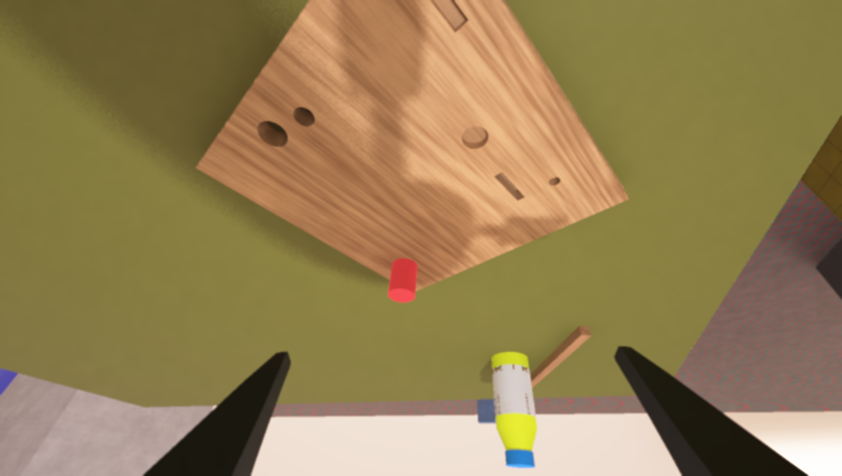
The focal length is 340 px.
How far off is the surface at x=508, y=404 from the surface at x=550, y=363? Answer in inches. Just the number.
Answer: 2.9
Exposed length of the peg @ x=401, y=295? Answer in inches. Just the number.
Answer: 1.0
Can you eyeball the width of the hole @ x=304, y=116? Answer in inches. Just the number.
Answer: 0.4
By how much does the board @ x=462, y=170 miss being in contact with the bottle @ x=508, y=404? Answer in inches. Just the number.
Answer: 7.4
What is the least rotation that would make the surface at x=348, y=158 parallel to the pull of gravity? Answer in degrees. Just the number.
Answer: 90
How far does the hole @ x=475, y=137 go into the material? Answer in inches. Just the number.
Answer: 0.2
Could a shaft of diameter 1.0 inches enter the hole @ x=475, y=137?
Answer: No.
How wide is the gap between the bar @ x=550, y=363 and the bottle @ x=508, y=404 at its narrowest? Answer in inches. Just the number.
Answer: 0.8
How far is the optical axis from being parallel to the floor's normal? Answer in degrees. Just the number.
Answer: 51
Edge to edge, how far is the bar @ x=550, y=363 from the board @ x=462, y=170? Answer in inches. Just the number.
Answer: 6.6
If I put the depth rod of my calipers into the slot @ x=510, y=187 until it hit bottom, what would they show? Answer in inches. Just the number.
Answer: 0.4
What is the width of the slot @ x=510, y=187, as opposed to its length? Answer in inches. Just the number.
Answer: 0.2
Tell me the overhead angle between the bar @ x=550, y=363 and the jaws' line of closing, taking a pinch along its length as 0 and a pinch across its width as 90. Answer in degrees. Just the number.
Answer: 86
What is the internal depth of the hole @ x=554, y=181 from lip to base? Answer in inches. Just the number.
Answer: 0.2
